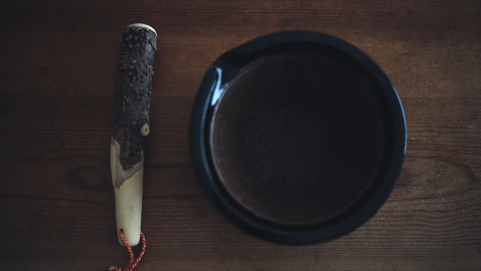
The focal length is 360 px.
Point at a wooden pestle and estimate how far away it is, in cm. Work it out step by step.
Pixel: (131, 126)
Edge pixels: (121, 243), (137, 23)
Size in pixels = √((137 - 121)² + (243 - 23)²) = 221 px
True size ≈ 18.8 cm
Depth = focal length × true size / size in pixels = 360 × 18.8 / 221 = 30.6 cm
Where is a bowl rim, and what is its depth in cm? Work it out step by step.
Pixel: (220, 192)
Edge pixels: (201, 84), (382, 204)
Size in pixels = √((382 - 201)² + (204 - 84)²) = 217 px
True size ≈ 16.3 cm
Depth = focal length × true size / size in pixels = 360 × 16.3 / 217 = 27.0 cm
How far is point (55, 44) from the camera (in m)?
0.348
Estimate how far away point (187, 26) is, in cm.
34.9
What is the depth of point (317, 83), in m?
0.308
